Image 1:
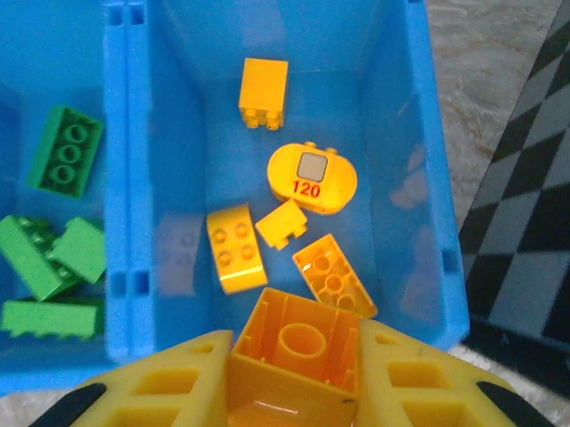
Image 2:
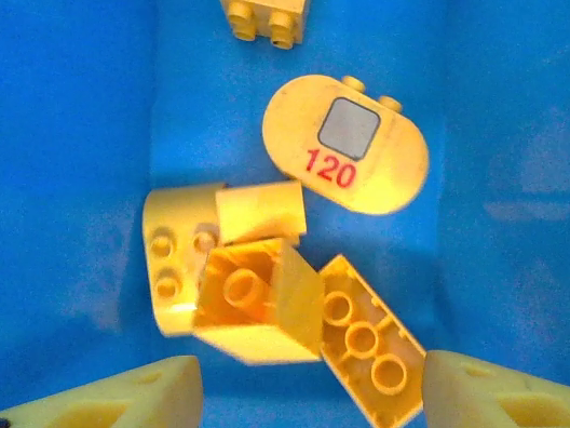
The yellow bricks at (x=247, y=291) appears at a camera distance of 5.1 inches.
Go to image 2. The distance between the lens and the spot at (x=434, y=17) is 7.1 inches.
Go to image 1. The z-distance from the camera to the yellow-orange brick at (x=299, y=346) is 3.9 inches.
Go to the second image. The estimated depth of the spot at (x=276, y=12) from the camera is 6.2 inches.
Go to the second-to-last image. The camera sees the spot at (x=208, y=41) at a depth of 9.4 inches.
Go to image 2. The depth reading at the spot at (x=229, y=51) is 7.2 inches.
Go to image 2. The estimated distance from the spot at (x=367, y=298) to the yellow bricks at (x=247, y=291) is 2.2 inches.
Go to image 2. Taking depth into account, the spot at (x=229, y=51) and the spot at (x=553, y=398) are 6.6 inches apart.
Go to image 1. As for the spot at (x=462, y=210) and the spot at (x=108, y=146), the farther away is the spot at (x=462, y=210).
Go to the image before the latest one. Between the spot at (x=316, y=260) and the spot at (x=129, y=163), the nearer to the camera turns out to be the spot at (x=129, y=163).
